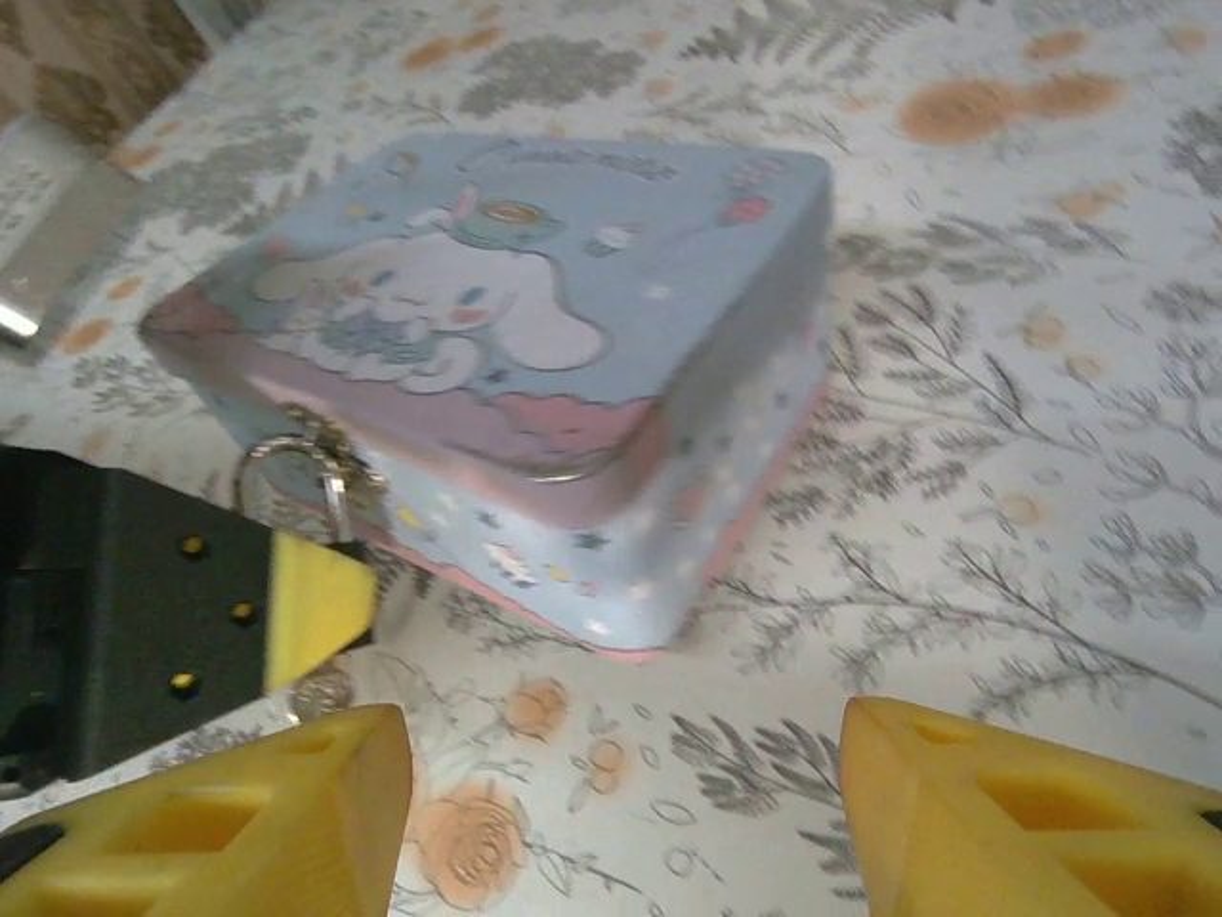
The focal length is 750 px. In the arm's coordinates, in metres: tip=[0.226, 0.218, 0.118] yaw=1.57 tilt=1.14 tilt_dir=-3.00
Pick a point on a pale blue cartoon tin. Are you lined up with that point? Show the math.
Pale blue cartoon tin: pixel (554, 325)
Going straight down, the gripper lands at: (766, 883)
Offset right in the image: about -0.020 m
Offset up in the image: about 0.103 m
Image right, in the arm's axes = (cos(yaw), sin(yaw)) = (cos(1.57), sin(1.57)) = (0.001, 1.000)
Image up, in the arm's axes = (-sin(yaw), cos(yaw)) = (-1.000, 0.001)
Move = offset right * image right + offset up * image up = -0.020 * (0.001, 1.000) + 0.103 * (-1.000, 0.001) = (-0.103, -0.020) m
New position = tip + move = (0.226, 0.218) + (-0.103, -0.020) = (0.123, 0.198) m
Length of the move = sqrt((-0.103)^2 + (-0.020)^2) = 0.105 m
Lined up (within 0.02 m)? 0.105 >= 0.02, so no
